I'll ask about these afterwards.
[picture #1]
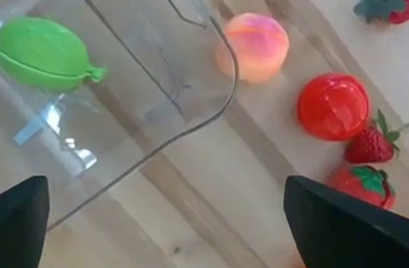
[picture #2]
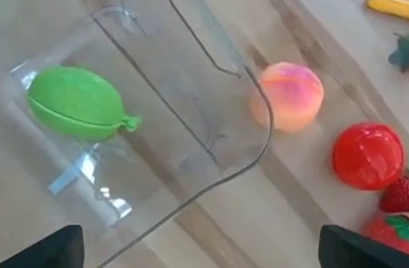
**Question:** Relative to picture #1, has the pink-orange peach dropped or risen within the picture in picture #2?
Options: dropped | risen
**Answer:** dropped

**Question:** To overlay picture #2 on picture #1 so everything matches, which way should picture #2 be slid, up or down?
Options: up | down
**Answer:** up

